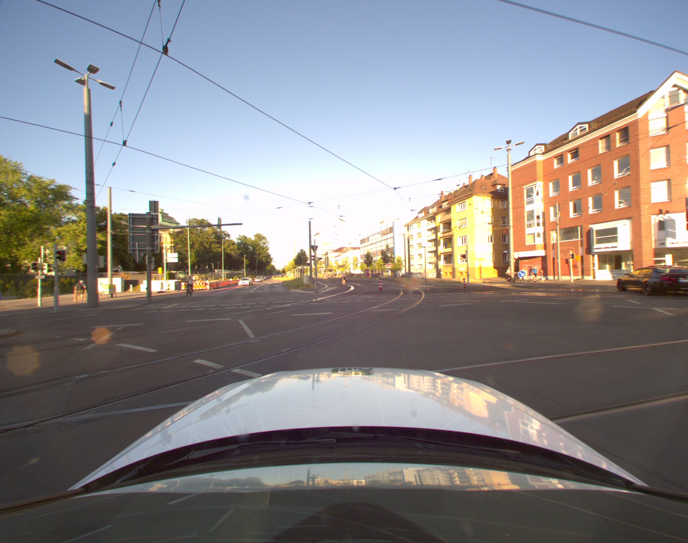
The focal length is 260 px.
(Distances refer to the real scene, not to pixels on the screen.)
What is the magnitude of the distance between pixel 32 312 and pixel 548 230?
50.0m

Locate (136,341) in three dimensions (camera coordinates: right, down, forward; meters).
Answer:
(-5.23, 1.74, 6.34)

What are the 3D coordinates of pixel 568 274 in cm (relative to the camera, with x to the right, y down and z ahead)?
(2761, 52, 3235)

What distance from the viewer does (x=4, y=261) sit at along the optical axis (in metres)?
40.9

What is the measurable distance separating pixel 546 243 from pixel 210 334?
137 ft

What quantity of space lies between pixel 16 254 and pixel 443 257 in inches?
2938

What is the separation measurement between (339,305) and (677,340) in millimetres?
9743

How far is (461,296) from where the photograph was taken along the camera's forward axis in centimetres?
1413

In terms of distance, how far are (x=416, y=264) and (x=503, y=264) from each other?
2529 cm

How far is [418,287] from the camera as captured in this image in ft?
76.3

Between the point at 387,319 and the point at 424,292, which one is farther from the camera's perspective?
the point at 424,292

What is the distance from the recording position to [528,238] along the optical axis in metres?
36.6

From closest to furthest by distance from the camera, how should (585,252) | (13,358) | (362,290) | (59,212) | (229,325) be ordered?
(13,358), (229,325), (362,290), (585,252), (59,212)

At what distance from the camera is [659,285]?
39.9 feet

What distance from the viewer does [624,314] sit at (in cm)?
768

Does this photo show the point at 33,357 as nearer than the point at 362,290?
Yes

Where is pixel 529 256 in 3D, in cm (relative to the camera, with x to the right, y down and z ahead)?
(2623, -190, 3748)

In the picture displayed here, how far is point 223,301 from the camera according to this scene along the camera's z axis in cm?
1632

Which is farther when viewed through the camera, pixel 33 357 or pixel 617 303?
pixel 617 303

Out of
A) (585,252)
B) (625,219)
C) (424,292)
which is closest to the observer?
(424,292)

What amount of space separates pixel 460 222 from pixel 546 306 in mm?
43718

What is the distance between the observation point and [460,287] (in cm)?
2061

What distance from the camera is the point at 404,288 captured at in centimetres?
2286
